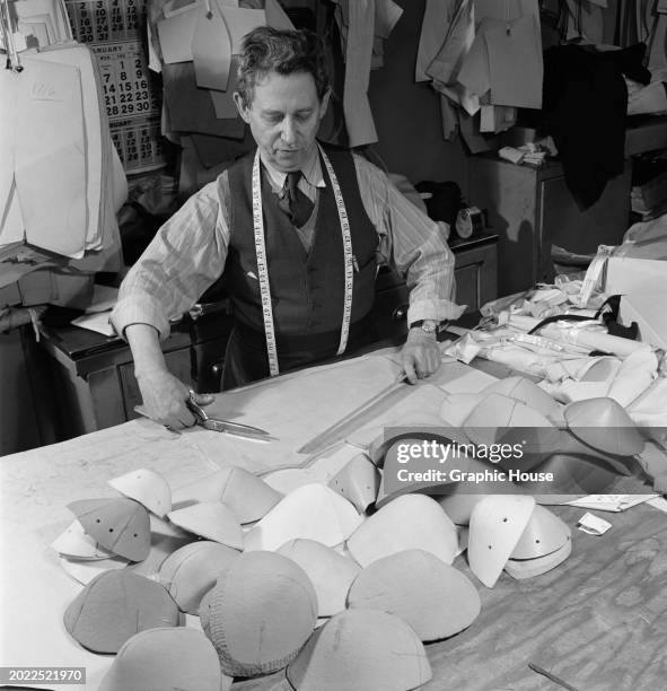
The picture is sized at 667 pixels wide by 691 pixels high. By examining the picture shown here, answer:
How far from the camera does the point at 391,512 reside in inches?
57.0

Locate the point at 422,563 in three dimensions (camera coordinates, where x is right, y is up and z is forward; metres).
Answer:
(0.13, -0.32, 1.30)

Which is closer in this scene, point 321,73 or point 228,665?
point 228,665

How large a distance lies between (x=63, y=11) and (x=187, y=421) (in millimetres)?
1516

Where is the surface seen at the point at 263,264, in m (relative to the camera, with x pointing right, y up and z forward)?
(-0.18, 0.21, 2.27)

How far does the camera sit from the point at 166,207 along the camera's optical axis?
3.13 metres

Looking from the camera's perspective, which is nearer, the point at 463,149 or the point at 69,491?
the point at 69,491

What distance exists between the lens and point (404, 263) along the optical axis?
7.95 feet

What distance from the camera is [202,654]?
1.17m

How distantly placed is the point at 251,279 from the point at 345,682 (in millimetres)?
1326

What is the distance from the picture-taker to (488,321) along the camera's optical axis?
231cm

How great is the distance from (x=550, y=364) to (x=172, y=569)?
103 cm

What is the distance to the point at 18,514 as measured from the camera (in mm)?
1594

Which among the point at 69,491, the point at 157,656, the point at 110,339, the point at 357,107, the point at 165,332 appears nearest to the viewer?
the point at 157,656

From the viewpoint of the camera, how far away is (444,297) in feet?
7.50

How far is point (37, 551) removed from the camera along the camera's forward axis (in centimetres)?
149

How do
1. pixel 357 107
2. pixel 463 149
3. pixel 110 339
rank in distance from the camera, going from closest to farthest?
pixel 110 339, pixel 357 107, pixel 463 149

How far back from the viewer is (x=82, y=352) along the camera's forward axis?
2.63 meters

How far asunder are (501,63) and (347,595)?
10.3ft

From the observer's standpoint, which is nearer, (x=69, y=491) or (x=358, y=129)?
(x=69, y=491)

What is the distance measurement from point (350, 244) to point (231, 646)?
134 centimetres

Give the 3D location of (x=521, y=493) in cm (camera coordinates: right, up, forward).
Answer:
(33, -26, 156)

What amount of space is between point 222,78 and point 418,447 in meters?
1.97
